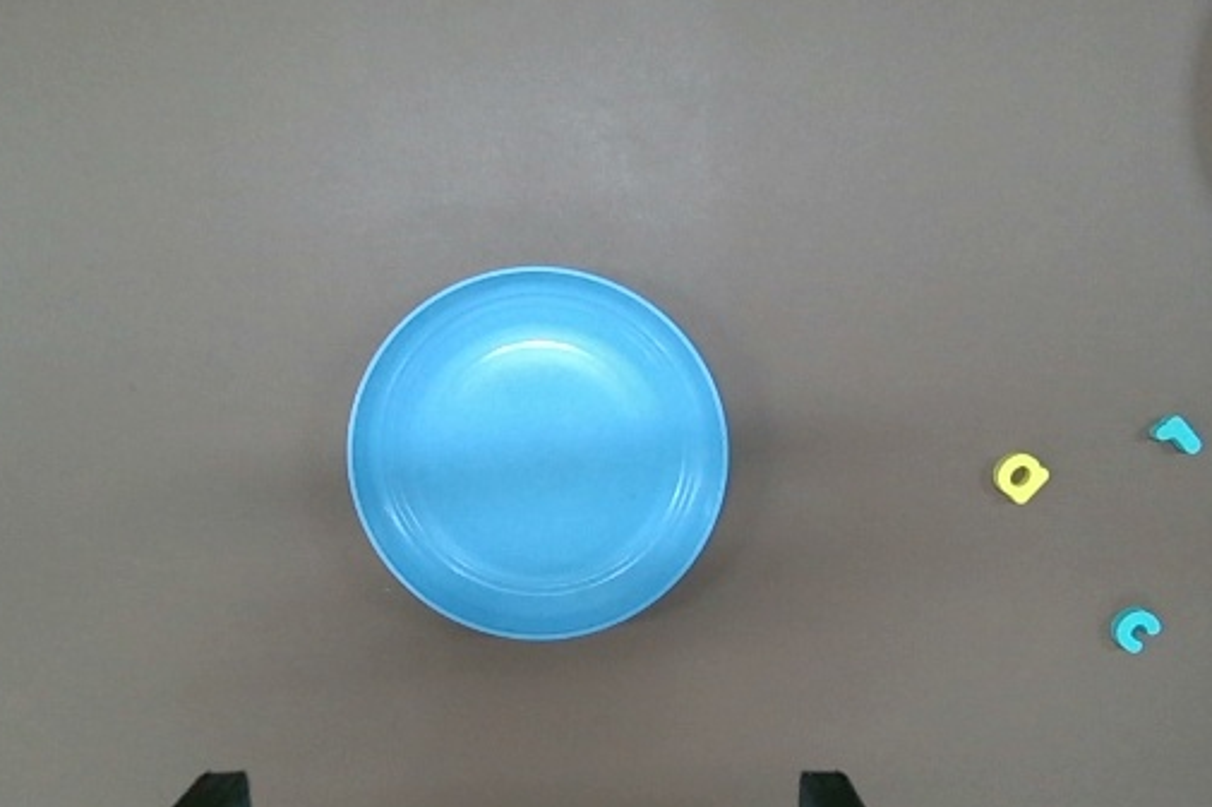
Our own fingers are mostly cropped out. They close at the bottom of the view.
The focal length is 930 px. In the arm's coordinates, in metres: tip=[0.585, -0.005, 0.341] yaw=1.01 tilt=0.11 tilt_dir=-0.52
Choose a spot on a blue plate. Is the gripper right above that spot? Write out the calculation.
Blue plate: at (538, 428)
Spot straight below the gripper: (563, 433)
Gap right in the picture ≈ -0.013 m
Gap up in the picture ≈ 0.002 m
Picture right, in the arm's axes = (cos(yaw), sin(yaw)) = (cos(1.01), sin(1.01)) = (0.532, 0.847)
Picture up, in the arm's axes = (-sin(yaw), cos(yaw)) = (-0.847, 0.532)
Move = gap right × picture right + gap up × picture up = -0.013 × (0.532, 0.847) + 0.002 × (-0.847, 0.532) = (-0.009, -0.010) m
New position = tip + move = (0.585, -0.005) + (-0.009, -0.010) = (0.576, -0.015) m
Distance to move = √((-0.009)² + (-0.010)²) = 0.013 m
Lined up (within 0.02 m)? 0.013 < 0.02, so yes
